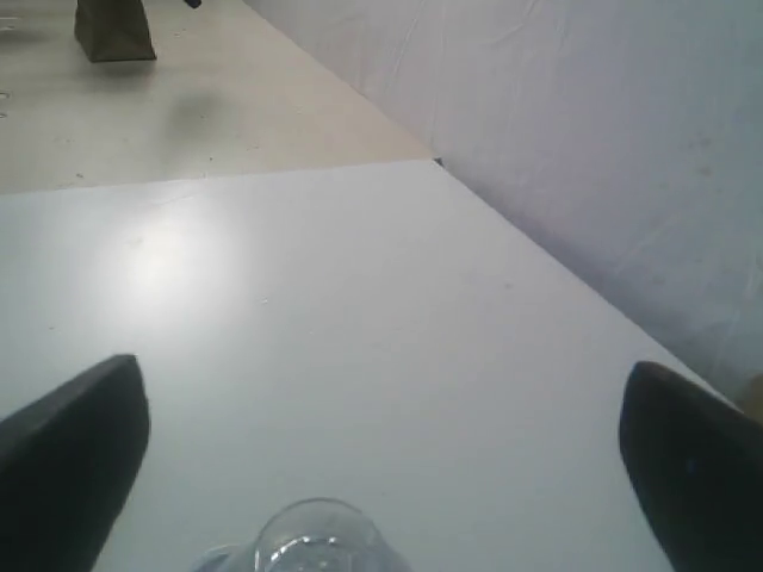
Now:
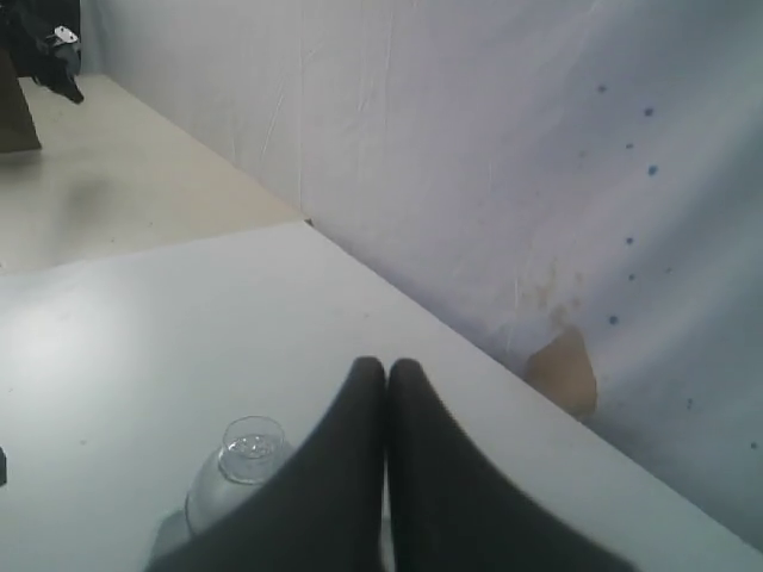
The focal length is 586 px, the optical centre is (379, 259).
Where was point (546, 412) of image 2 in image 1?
out of view
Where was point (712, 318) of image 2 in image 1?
out of view
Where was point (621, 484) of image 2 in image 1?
out of view
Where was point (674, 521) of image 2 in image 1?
out of view
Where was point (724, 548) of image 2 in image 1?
out of view
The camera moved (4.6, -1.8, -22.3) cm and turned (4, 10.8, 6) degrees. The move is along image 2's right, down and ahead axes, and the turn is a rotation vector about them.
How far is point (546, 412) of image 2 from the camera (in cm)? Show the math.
Match in image 1: out of view, so can't triangulate
Estimated depth ≈ 79.5 cm
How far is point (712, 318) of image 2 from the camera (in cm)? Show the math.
Match in image 1: out of view, so can't triangulate
Estimated depth ≈ 62.4 cm
